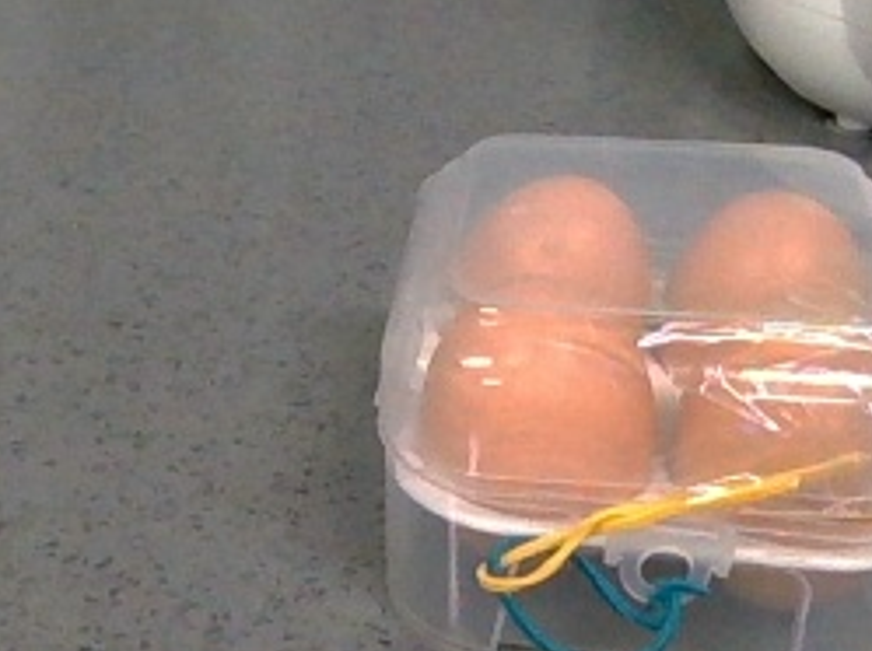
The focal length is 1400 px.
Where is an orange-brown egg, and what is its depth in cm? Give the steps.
Location: (537, 414)
Edges: (426, 395), (655, 428)
Apparent size = √((655 − 426)² + (428 − 395)²) = 231 px
True size ≈ 3.9 cm
Depth = focal length × true size ÷ apparent size = 1400 × 3.9 ÷ 231 = 23.6 cm
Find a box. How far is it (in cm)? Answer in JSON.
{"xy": [677, 355], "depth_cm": 24.0}
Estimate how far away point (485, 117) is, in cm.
48.5
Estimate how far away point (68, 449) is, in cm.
29.9
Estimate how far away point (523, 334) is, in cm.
23.4
